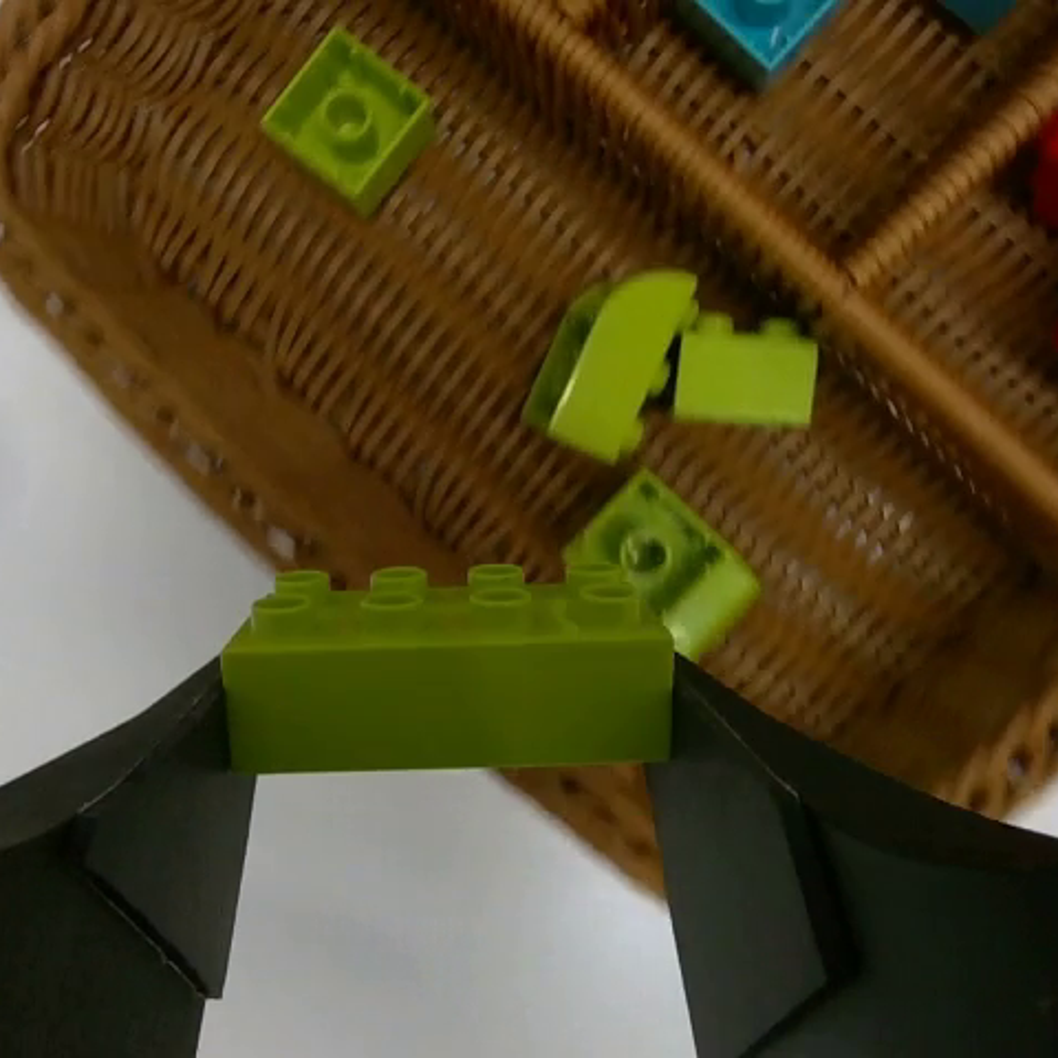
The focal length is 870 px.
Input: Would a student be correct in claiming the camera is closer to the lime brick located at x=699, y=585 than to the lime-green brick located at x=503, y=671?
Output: No
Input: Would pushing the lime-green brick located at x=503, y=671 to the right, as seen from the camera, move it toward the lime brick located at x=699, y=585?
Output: Yes
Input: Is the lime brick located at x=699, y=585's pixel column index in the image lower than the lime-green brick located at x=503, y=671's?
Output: No
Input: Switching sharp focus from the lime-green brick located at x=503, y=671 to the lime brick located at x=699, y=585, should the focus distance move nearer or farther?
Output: Farther
